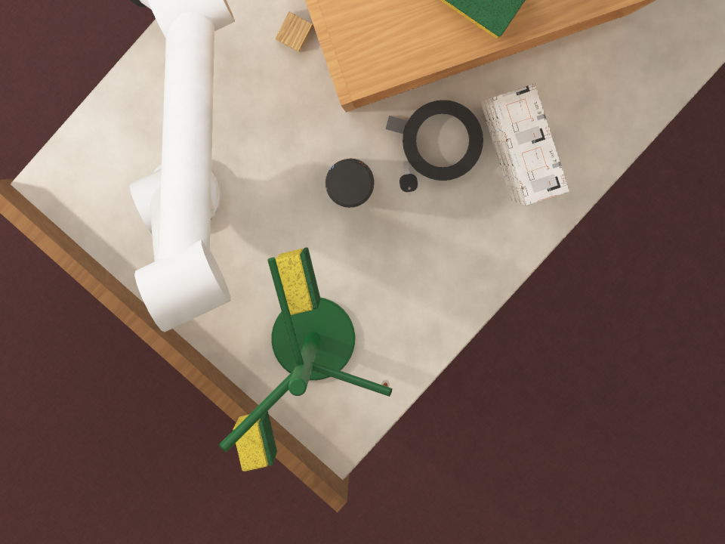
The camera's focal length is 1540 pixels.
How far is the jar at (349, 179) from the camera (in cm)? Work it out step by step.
Real span ≈ 6.5 cm
Edge pixels: (349, 159), (349, 207)
Span in the image = 207 − 159 = 48 px
Depth = focal length × real span ÷ span in the image = 1540 × 6.5 ÷ 48 = 208.5 cm
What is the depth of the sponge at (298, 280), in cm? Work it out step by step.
Real span ≈ 7.5 cm
Edge pixels: (291, 251), (306, 311)
Span in the image = √((306 − 291)² + (311 − 251)²) = 62 px
Depth = focal length × real span ÷ span in the image = 1540 × 7.5 ÷ 62 = 186.3 cm
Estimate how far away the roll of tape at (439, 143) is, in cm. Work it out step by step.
Real span ≈ 11.3 cm
Edge pixels: (414, 168), (471, 112)
Span in the image = √((471 − 414)² + (168 − 112)²) = 80 px
Depth = focal length × real span ÷ span in the image = 1540 × 11.3 ÷ 80 = 217.5 cm
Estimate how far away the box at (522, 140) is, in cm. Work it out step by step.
Real span ≈ 14.6 cm
Edge pixels: (507, 92), (542, 200)
Span in the image = √((542 − 507)² + (200 − 92)²) = 114 px
Depth = focal length × real span ÷ span in the image = 1540 × 14.6 ÷ 114 = 197.2 cm
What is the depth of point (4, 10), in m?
2.918
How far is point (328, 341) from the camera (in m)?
2.206
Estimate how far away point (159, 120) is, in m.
2.198
